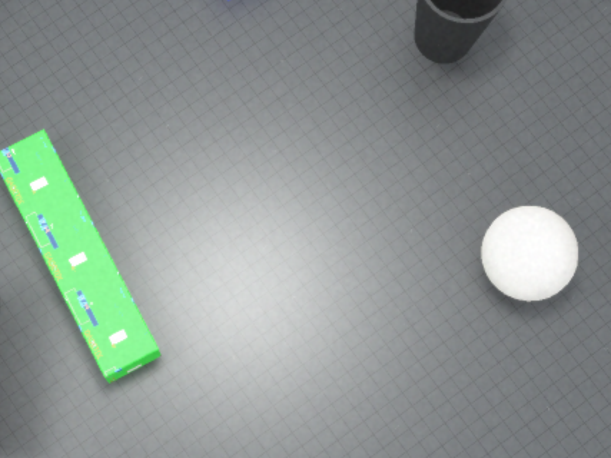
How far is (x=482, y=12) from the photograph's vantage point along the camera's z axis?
1.065m

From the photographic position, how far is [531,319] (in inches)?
41.63

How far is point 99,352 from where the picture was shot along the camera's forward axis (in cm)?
100.1

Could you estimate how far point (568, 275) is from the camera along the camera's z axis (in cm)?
101.5

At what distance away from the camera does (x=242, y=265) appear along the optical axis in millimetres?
1057

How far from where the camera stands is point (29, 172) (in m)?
1.029

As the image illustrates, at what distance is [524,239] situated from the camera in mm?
1001

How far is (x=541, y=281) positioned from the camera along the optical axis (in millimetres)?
1005

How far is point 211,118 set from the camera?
108.3 centimetres
